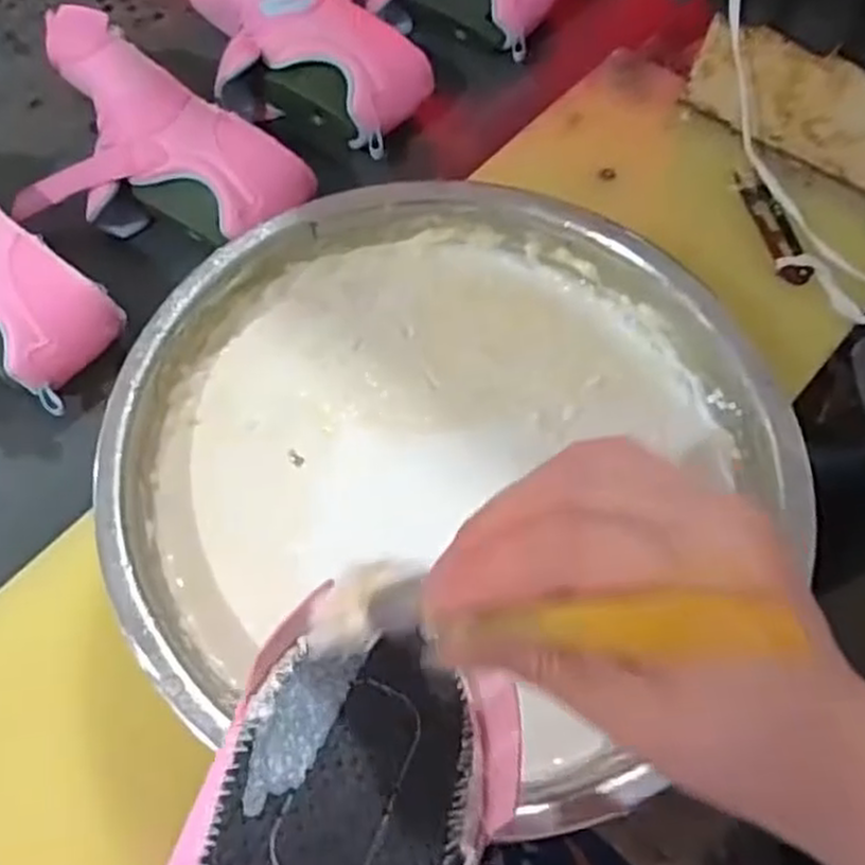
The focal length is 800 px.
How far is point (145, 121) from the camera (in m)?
0.590
